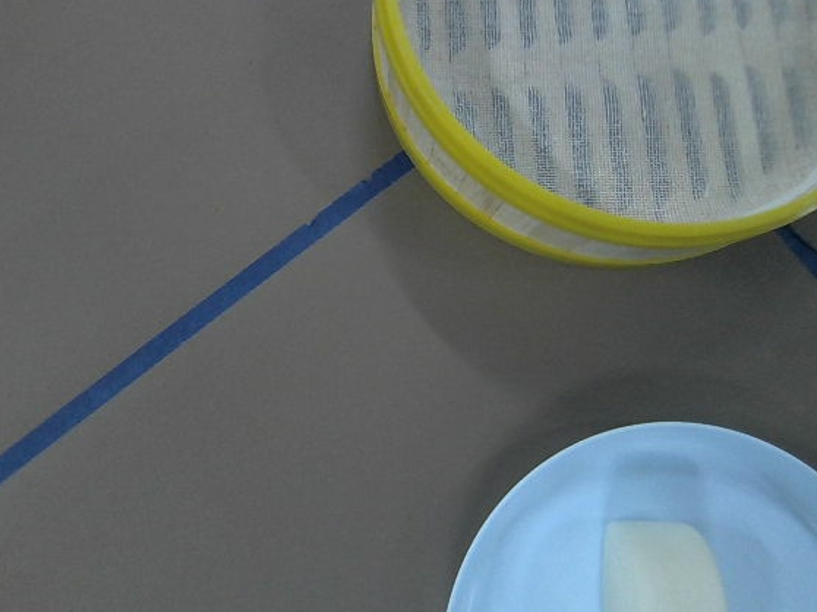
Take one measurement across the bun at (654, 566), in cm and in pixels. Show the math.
Physical span ≈ 4.2 cm
Endpoints: (603, 566), (716, 566)
Span in the image = 716 - 603 = 113 px
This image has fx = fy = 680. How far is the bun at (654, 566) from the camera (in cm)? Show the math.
Distance from the camera = focal length × physical span / span in the image = 680 × 4.2 / 113 = 25.3 cm
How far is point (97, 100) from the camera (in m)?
0.310
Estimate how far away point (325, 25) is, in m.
0.317
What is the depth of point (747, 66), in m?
0.288
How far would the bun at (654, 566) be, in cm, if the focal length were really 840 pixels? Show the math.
Distance from the camera = focal length × physical span / span in the image = 840 × 4.2 / 113 = 31.2 cm
